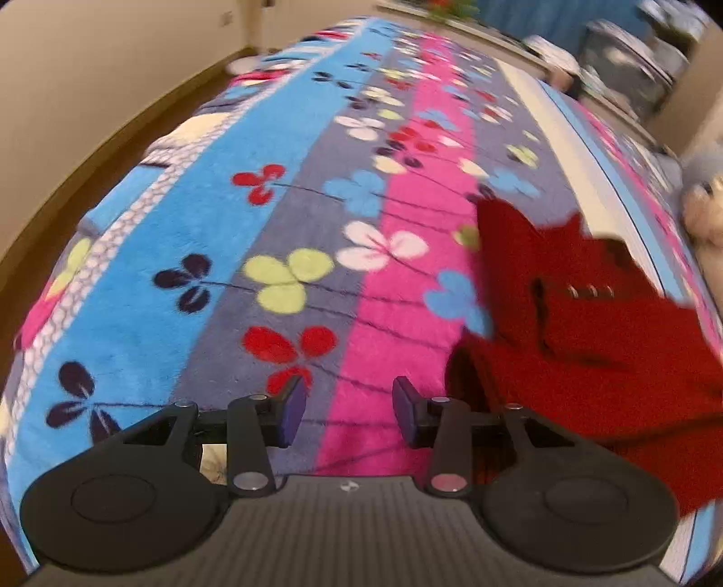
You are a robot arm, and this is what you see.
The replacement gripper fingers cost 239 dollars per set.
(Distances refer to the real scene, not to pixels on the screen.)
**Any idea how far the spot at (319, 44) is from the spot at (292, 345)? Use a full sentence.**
Measured point to point, the spot at (319, 44) and the spot at (292, 345) are 0.753 m apart.

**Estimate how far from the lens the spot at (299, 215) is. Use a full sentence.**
The spot at (299, 215) appears at a camera distance of 0.290 m.

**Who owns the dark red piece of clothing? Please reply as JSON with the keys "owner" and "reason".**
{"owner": null, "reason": "The photo doesn't show who the clothing belongs to."}

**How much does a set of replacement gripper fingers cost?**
A set of replacement gripper fingers costs 239 dollars.

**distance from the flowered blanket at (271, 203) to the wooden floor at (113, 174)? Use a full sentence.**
The actual distance between the flowered blanket at (271, 203) and the wooden floor at (113, 174) is close to 1.066 m.

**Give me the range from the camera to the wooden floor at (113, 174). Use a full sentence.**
Along the camera's viewing axis, the wooden floor at (113, 174) is 0.919 m out.

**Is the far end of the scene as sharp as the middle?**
No, the far end looks blurrier than the middle.

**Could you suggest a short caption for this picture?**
Gripper over a bright floral bedspread

